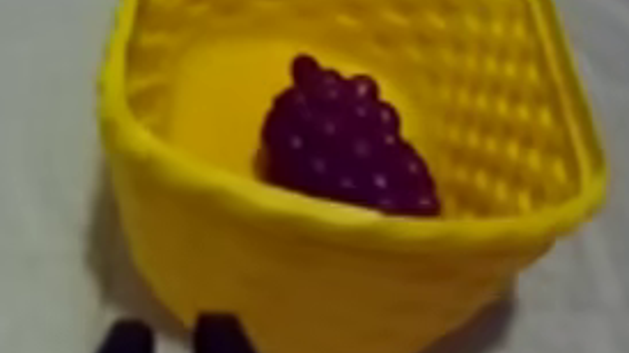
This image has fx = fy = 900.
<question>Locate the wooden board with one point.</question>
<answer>I can't spot any wooden board.</answer>
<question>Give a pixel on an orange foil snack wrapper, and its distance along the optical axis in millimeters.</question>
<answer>This image doesn't seem to have an orange foil snack wrapper in it.</answer>
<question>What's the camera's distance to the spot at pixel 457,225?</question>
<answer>Approximately 277 mm.</answer>
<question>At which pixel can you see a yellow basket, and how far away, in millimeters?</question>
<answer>331,280, 290 mm</answer>
